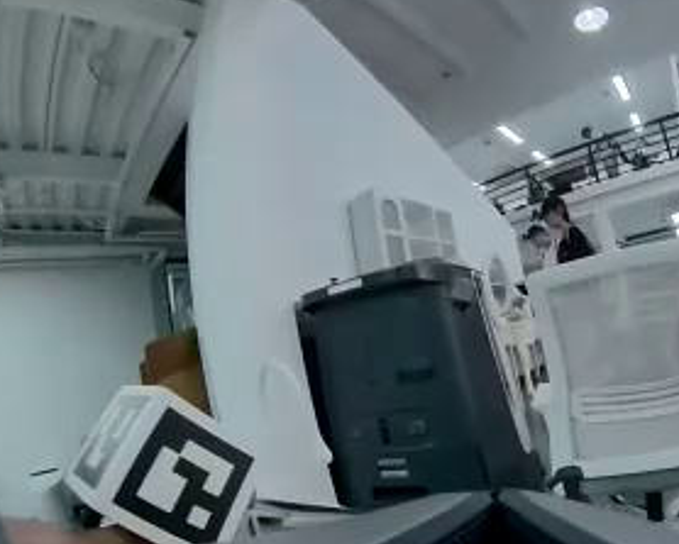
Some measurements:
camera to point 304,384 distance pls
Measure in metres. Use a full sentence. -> The z-distance from the camera to point 304,384 is 1.215m.
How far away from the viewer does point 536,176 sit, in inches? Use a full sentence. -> Seen from the camera, point 536,176 lies at a depth of 210.3in.
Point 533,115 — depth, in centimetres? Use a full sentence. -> In this image, the depth of point 533,115 is roughly 534.5cm.
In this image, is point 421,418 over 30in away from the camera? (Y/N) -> Y
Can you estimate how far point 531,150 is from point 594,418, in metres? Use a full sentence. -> The estimated distance from point 531,150 to point 594,418 is 6.484m.
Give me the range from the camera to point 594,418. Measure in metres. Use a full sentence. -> The distance between the lens and point 594,418 is 0.614m.
